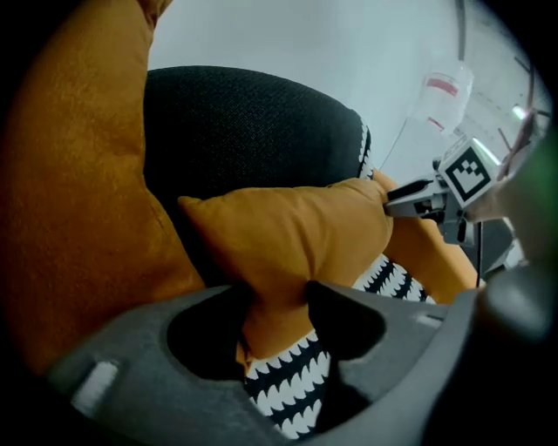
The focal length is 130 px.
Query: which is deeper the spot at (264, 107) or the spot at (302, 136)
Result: spot at (302, 136)
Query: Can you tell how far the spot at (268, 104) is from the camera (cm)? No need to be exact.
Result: 12
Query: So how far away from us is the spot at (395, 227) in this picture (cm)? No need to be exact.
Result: 26
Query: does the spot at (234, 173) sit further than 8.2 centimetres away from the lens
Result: yes
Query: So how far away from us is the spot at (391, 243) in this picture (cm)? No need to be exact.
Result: 27
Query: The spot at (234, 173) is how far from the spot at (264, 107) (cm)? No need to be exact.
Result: 8
